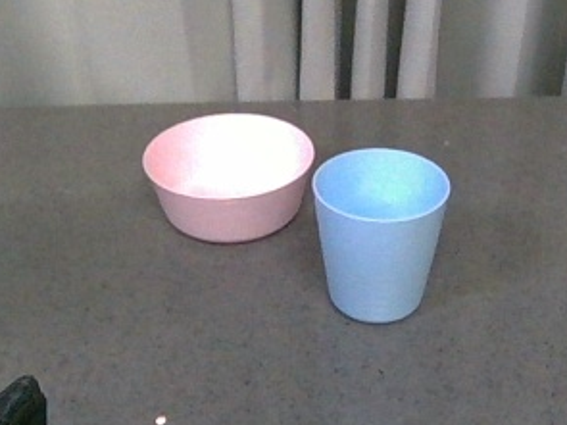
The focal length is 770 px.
How far is the spot at (200, 331) located from the spot at (466, 72)?
a: 40.8 cm
b: 26.6 cm
a: 40.8 cm
the depth at the spot at (466, 72)?
a: 300.6 cm
b: 147.8 cm
c: 72.7 cm
c: 72.7 cm
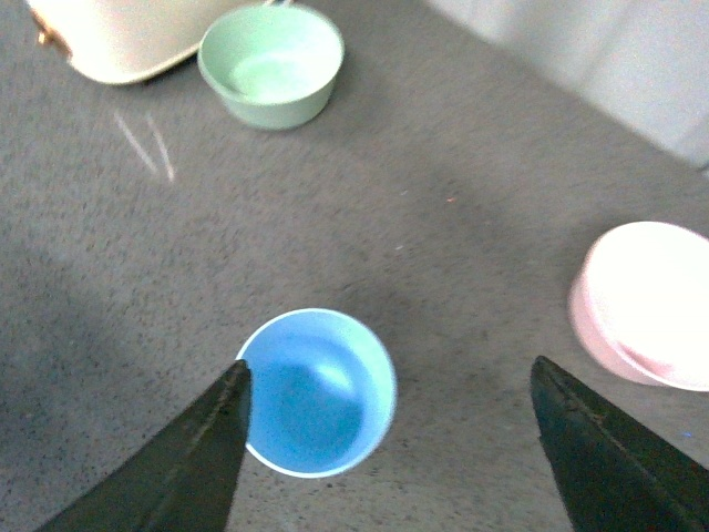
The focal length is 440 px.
How far is the spot at (372, 515) located from the top blue cup at (318, 392)?
a: 12.1 cm
b: 18.1 cm
c: 8.1 cm
c: 8.1 cm
the depth at the top blue cup at (318, 392)?
a: 5.5 cm
b: 9.5 cm
c: 28.9 cm
d: 16.6 cm
c: 28.9 cm
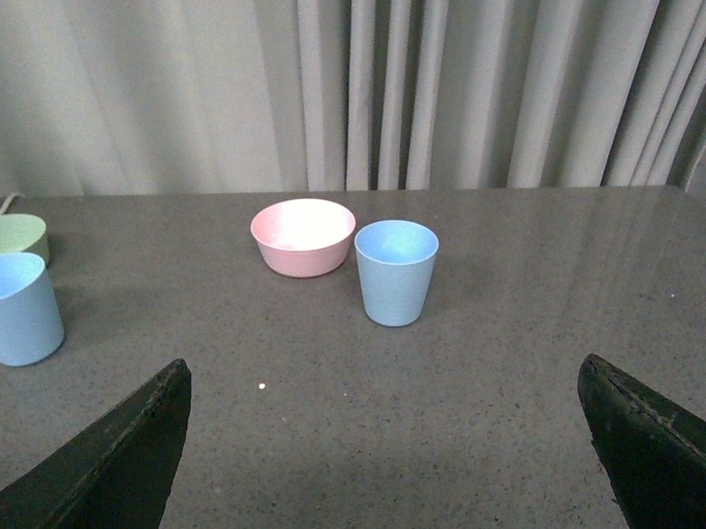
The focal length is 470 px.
How far is the spot at (66, 290) located from the pink bowl at (302, 236)?
a: 13.8 cm
b: 54.5 cm
c: 27.5 cm
d: 7.0 cm
c: 27.5 cm
the depth at the pink bowl at (302, 236)?
a: 59.4 cm
b: 129.4 cm
c: 281.8 cm
d: 613.6 cm
a: 59.4 cm
